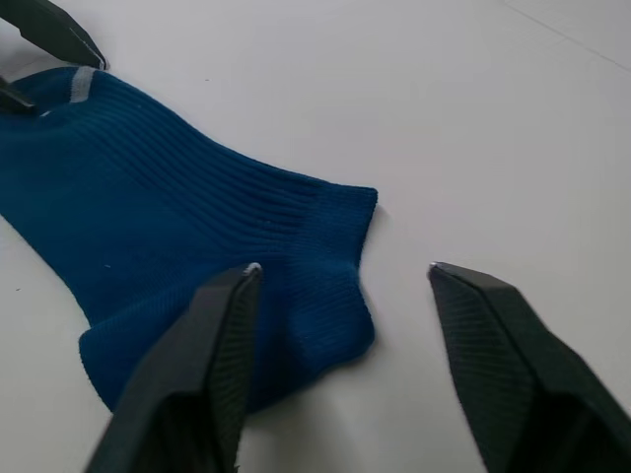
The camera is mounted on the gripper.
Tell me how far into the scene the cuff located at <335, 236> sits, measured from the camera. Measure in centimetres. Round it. 13
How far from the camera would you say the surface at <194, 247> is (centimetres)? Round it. 13
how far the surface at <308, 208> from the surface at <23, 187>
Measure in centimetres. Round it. 11
